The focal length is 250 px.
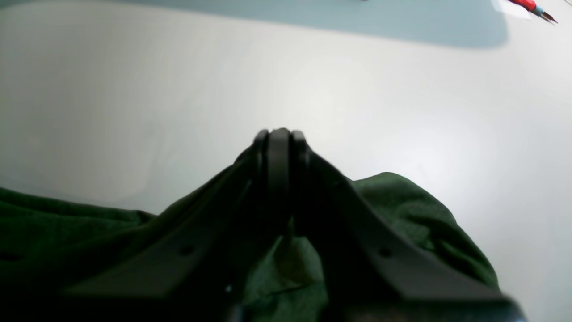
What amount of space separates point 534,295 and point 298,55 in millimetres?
320

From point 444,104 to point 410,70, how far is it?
0.178 feet

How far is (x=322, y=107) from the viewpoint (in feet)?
0.827

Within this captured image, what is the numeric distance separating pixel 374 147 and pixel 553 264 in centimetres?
19.9

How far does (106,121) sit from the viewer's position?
219 mm

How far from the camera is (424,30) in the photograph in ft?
1.018

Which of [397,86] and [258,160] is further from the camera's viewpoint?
[397,86]

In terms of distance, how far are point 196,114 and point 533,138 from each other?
367mm

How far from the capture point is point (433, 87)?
28.0 centimetres

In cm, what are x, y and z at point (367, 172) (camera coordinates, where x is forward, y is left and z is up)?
(23.3, -7.7, -1.1)

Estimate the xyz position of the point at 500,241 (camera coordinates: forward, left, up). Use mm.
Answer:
(227, -200, -75)

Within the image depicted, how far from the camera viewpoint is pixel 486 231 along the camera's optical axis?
22.8 centimetres

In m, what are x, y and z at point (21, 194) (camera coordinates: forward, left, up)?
(0.198, 0.218, -0.028)

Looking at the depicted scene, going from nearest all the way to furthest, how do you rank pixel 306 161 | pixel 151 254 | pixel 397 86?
1. pixel 151 254
2. pixel 306 161
3. pixel 397 86

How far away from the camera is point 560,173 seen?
261mm

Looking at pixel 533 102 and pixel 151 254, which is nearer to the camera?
pixel 151 254

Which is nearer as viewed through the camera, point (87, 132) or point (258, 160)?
point (258, 160)

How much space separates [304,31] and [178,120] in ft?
0.575

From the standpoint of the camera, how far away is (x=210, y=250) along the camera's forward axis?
58 mm

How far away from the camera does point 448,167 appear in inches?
9.71

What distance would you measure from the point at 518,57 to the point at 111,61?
48.5cm

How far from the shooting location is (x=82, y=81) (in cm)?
22.9

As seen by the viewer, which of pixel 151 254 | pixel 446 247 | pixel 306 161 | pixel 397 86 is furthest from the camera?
pixel 397 86
